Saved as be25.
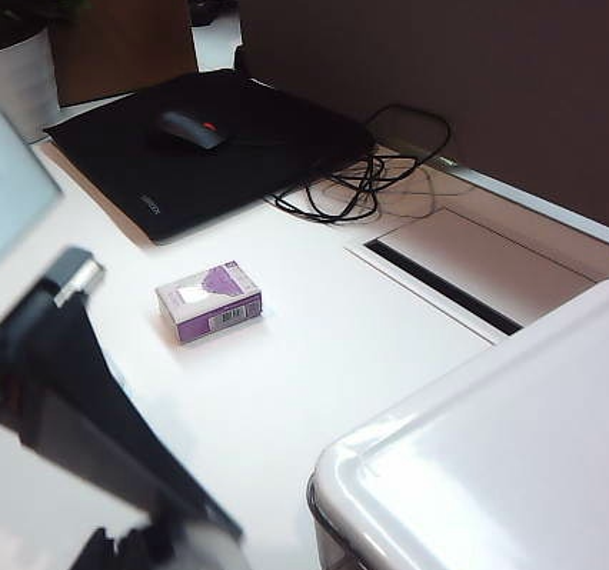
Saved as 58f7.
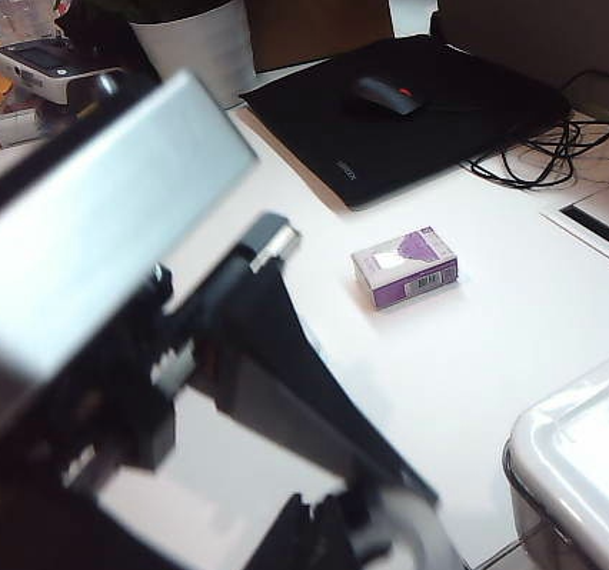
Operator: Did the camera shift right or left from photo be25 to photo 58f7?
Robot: left
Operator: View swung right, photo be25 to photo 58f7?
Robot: no
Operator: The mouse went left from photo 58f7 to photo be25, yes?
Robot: yes
